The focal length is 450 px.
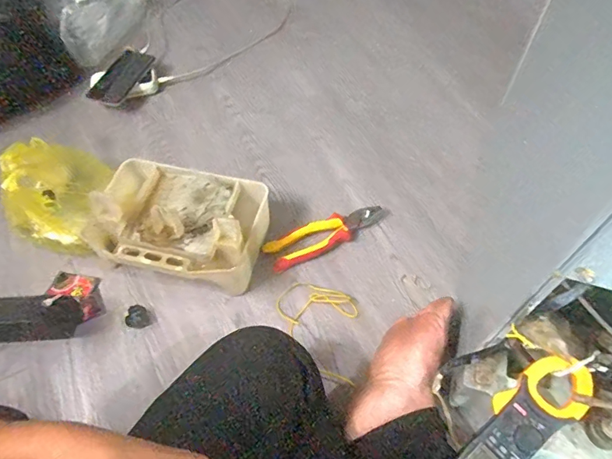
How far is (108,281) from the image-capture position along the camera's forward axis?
680 mm

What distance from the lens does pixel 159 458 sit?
0.29m

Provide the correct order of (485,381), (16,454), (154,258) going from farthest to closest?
1. (154,258)
2. (485,381)
3. (16,454)

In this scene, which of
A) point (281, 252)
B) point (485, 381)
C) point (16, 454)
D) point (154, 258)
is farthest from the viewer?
point (281, 252)

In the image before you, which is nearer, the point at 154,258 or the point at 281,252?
the point at 154,258

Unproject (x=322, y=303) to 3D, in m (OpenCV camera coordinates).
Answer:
(0.023, 0.108, 0.654)

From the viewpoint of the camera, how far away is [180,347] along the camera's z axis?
0.65m

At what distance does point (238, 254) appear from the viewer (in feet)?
2.06

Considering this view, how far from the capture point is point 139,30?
3.516ft

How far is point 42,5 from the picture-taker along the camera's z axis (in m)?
0.91

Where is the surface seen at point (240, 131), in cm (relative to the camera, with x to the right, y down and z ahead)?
(-13.0, -19.5, 89.2)

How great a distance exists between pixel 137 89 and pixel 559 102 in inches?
30.60

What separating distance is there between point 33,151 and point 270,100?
16.89 inches

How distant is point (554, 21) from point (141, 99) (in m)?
0.75

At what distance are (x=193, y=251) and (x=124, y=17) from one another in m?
0.72

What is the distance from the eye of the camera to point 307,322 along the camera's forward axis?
645 millimetres

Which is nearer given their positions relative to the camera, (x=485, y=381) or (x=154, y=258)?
(x=485, y=381)

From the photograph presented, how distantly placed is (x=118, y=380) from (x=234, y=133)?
0.50 m

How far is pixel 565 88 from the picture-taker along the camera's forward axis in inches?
26.88

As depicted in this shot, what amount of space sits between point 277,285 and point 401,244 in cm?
21.5

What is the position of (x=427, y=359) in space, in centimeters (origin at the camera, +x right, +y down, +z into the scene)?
(14.9, 15.9, 54.9)

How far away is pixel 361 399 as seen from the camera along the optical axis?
1.774 ft

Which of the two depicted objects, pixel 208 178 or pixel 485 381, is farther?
pixel 208 178
